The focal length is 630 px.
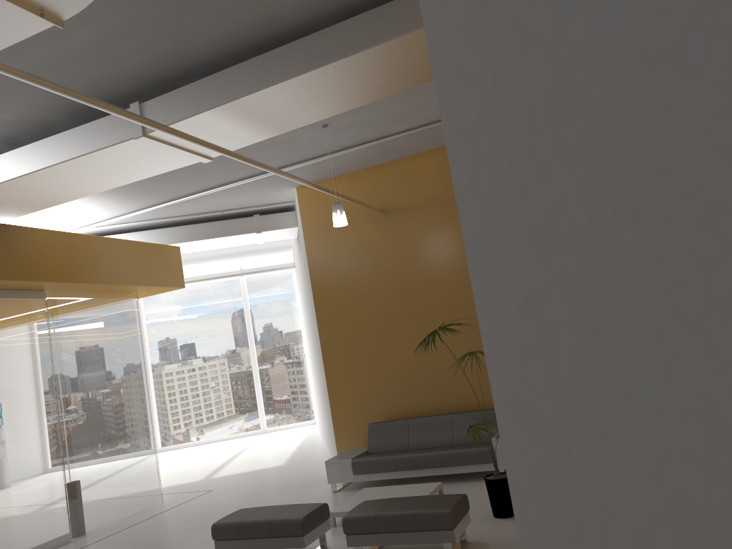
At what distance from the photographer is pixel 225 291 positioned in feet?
58.0

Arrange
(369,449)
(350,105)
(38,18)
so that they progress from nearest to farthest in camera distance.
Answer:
(38,18) < (350,105) < (369,449)

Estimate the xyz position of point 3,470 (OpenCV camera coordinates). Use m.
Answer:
(-4.29, 2.32, 7.51)

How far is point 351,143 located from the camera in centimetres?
837

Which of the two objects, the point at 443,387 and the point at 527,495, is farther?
the point at 443,387

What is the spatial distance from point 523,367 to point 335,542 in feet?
17.5

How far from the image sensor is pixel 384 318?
9.39m

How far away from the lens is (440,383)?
9.02 meters

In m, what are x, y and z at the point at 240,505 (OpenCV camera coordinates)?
(-1.71, 3.14, 8.62)

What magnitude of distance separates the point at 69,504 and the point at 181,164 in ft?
15.9

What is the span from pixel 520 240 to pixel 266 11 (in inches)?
164

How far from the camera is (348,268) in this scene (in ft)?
31.7

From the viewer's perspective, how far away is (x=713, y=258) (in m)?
0.81

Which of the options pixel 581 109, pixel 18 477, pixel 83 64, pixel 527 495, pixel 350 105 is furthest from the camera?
pixel 18 477

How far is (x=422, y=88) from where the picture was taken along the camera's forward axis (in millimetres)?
6948

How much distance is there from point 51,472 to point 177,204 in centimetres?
419

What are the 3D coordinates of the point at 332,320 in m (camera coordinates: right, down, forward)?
(-0.52, 0.71, 9.72)

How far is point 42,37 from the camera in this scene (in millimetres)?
4767

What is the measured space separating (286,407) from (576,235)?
55.4ft

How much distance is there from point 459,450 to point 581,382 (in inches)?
271

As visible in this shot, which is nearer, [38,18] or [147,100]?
[38,18]

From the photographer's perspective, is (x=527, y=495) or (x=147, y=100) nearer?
(x=527, y=495)

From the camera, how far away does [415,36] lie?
15.8 feet
